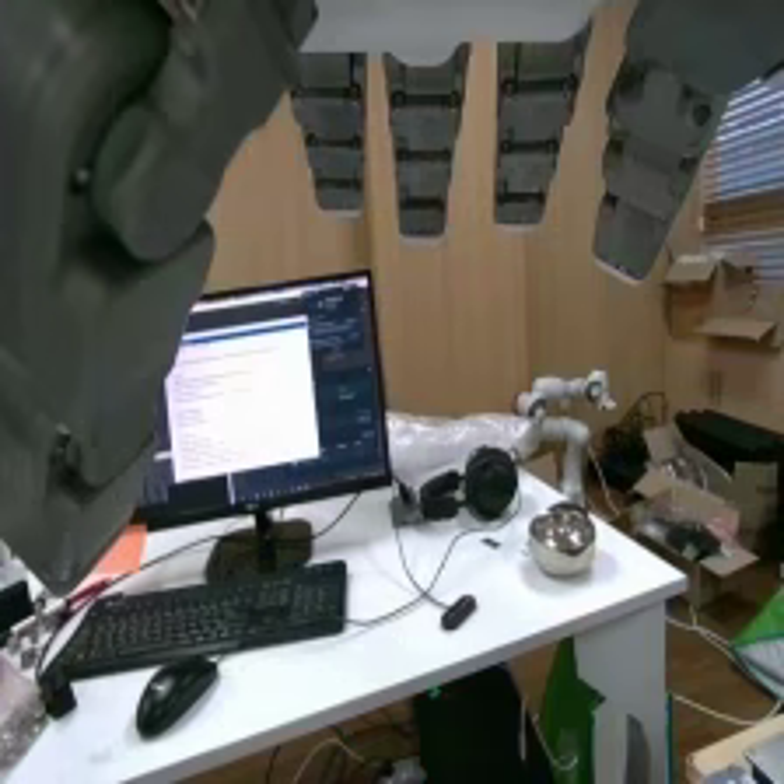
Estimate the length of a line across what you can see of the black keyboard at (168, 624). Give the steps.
Actual span ≈ 43.8 cm
Endpoints: (71, 641), (343, 595)
Span in pixels = sqrt((343 - 71)^2 + (641 - 595)^2) = 276 px
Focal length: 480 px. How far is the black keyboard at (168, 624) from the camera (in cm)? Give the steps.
Depth = focal length * actual span / span in pixels = 480 * 43.8 / 276 = 76.2 cm
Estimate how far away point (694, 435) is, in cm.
235.1
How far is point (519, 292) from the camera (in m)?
2.74
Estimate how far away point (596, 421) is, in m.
3.14
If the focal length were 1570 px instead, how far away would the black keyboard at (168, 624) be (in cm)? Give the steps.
Depth = focal length * actual span / span in pixels = 1570 * 43.8 / 276 = 249.2 cm
